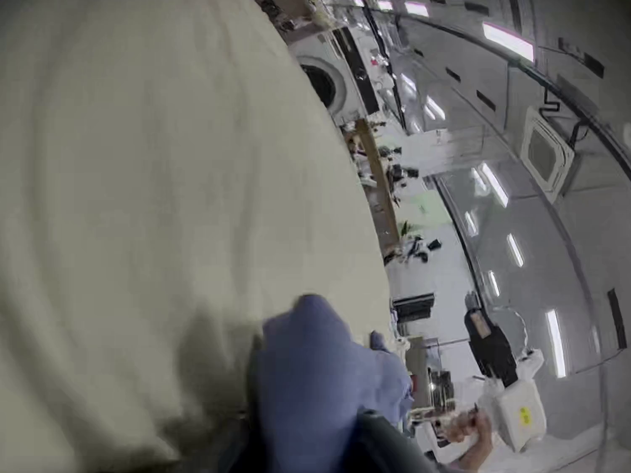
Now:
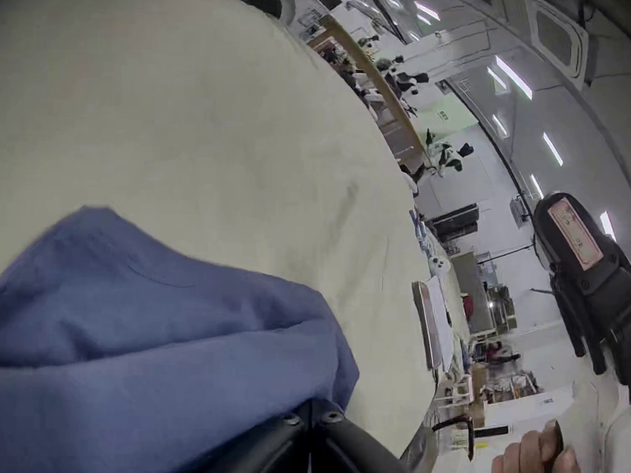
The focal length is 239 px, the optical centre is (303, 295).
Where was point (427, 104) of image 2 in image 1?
[411, 196]
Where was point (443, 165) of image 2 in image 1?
[412, 255]
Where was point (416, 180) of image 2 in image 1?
[386, 264]
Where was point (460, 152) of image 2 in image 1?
[429, 246]
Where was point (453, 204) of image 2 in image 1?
[413, 291]
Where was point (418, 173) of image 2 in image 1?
[388, 258]
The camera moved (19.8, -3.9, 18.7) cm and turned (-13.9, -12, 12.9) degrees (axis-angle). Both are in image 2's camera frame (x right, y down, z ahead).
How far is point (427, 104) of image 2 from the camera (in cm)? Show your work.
In image 1: (411, 196)
Lens distortion: too large to triangulate
Estimated depth ≈ 346.7 cm
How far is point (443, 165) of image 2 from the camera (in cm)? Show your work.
In image 1: (412, 255)
Lens distortion: too large to triangulate
Estimated depth ≈ 294.4 cm
